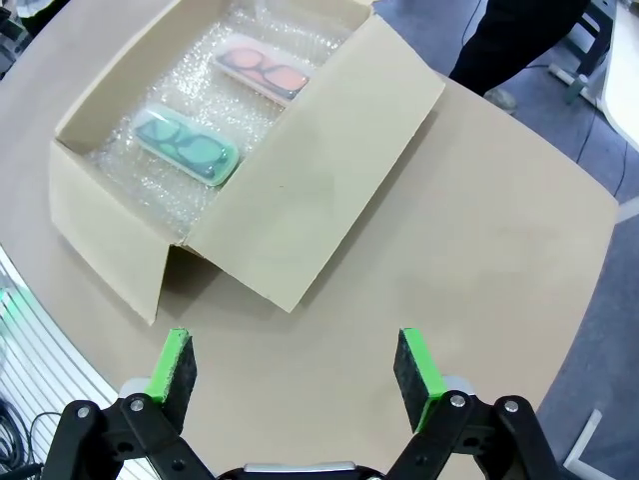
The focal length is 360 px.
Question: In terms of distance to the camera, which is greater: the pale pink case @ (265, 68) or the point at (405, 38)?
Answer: the point at (405, 38)

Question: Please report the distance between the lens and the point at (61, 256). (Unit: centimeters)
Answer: 43.2 cm

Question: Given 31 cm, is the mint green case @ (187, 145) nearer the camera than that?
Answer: no

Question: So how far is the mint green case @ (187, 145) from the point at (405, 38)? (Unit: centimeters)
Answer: 148.7 cm

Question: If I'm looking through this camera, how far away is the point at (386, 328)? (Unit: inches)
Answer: 15.3 in

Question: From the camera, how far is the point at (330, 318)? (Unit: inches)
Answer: 15.6 in

